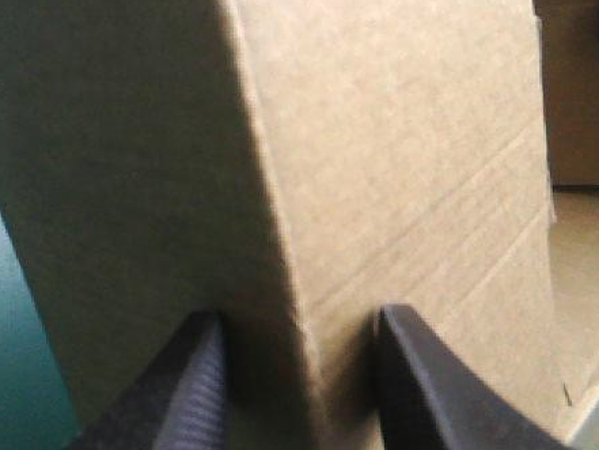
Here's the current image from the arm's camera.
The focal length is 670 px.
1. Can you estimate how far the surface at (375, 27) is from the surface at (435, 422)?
Around 6.8 cm.
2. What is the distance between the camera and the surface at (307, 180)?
Around 10.6 cm.
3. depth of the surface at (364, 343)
Around 12.2 cm.
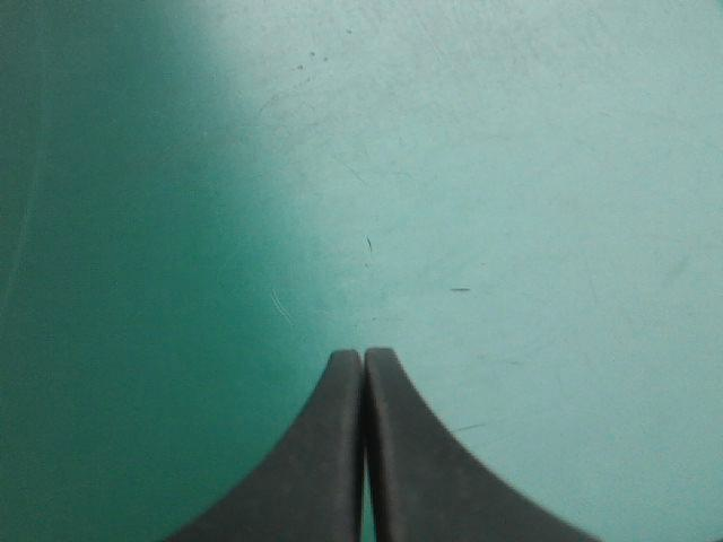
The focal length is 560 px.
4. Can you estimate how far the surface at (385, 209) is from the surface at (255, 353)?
Around 9.7 cm.
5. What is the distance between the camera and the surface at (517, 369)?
Around 24.1 cm.
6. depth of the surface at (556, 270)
Around 26.2 cm.
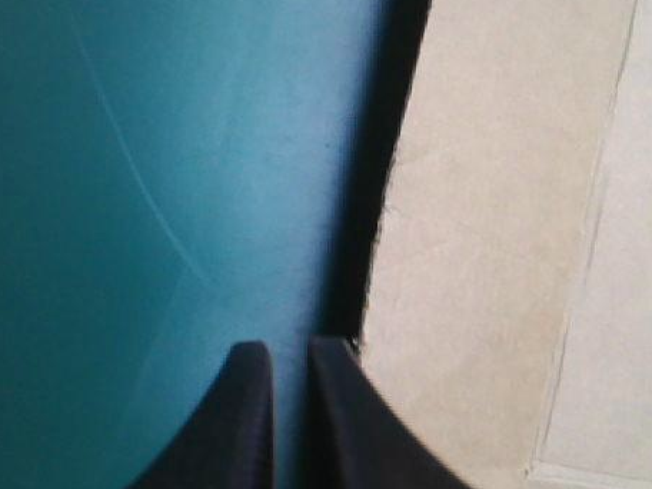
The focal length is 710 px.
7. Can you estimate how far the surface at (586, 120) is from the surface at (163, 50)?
Around 16.7 cm.
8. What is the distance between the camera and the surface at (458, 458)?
Around 28.7 cm.
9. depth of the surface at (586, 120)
Around 28.7 cm.
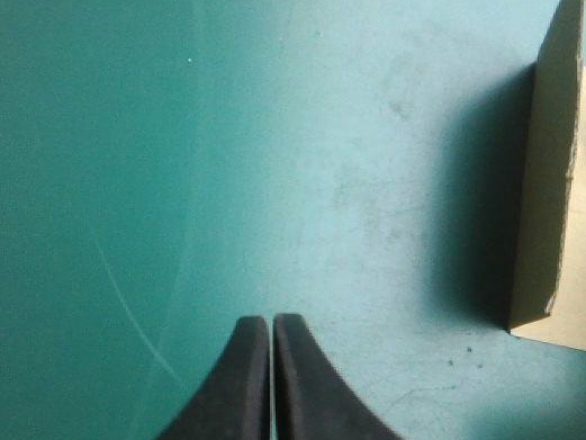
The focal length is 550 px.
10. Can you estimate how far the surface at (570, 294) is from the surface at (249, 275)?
Around 18.8 cm.
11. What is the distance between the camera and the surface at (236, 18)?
Around 35.5 cm.
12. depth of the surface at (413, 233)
Around 33.7 cm.
